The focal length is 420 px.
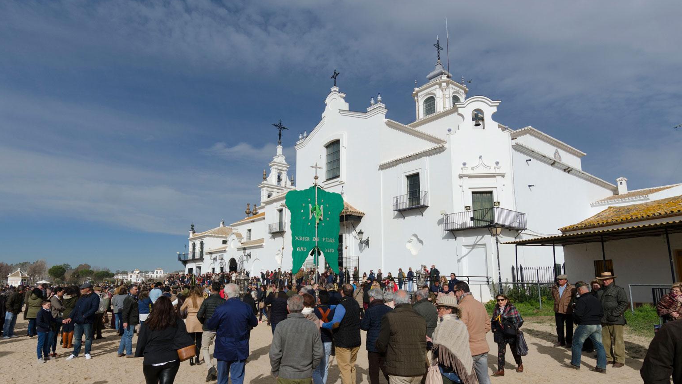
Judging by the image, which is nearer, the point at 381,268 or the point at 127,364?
the point at 127,364

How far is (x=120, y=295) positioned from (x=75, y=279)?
71.5 m

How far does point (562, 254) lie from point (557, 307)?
14720mm

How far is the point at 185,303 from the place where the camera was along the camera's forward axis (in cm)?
852

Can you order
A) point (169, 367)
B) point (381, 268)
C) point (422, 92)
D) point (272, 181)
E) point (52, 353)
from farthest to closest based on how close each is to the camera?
point (272, 181)
point (422, 92)
point (381, 268)
point (52, 353)
point (169, 367)

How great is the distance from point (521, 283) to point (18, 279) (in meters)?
65.4

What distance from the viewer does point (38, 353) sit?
9.44m

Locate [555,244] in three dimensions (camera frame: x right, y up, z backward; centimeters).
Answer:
(994, -244, -1962)

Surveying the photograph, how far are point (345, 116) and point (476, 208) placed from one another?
11.9 metres

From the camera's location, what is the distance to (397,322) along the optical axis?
494 centimetres

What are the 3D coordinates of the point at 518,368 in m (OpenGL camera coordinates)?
(3.38, -3.35, -8.06)

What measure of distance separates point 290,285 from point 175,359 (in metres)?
14.4

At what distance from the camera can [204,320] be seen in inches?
309

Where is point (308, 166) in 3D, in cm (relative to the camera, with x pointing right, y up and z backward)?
(-246, 195, -3214)

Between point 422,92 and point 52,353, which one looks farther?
point 422,92

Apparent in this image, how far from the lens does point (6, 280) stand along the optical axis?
63.1m

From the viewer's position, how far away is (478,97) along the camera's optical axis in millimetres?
22583

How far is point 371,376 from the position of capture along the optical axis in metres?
6.05

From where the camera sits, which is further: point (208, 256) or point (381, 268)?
point (208, 256)

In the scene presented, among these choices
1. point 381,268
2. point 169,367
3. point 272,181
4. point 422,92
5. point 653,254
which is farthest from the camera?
point 272,181

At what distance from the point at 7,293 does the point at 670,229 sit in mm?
23586

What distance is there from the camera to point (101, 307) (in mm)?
12084

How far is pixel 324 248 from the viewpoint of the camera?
71.2ft
